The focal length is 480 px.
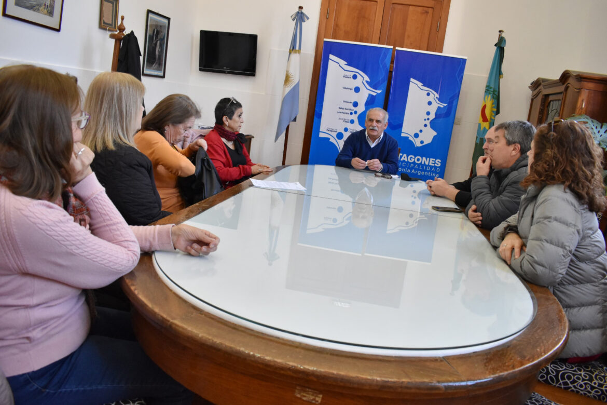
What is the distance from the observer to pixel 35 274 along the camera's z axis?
1033mm

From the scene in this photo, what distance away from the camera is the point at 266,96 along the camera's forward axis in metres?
6.29

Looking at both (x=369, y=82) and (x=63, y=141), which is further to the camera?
(x=369, y=82)

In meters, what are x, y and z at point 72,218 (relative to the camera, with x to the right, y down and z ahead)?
(-0.51, 0.04, 1.06)

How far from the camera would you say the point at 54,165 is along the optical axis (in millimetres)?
1055

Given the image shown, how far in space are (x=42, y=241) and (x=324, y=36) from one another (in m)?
5.54

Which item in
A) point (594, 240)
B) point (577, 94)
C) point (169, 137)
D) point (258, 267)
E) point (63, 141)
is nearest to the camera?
point (63, 141)

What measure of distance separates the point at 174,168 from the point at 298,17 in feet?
12.6

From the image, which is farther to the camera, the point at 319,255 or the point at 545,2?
the point at 545,2

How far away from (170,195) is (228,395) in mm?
1910

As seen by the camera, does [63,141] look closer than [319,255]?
Yes

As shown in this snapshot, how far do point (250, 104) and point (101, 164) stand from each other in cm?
458

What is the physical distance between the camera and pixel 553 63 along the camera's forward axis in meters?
5.70

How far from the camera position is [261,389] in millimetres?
925

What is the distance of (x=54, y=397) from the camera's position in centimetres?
107

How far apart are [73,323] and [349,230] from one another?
1057 millimetres

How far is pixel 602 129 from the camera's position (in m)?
3.63

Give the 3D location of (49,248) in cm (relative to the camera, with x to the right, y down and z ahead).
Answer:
(-53, 10, 100)

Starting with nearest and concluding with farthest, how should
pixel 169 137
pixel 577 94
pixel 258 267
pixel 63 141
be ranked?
pixel 63 141 → pixel 258 267 → pixel 169 137 → pixel 577 94

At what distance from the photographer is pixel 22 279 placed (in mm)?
1022

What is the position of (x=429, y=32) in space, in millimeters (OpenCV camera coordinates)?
(1562, -2094, 5891)

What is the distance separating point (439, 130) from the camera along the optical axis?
5.51 meters

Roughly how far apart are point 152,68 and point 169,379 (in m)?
4.69
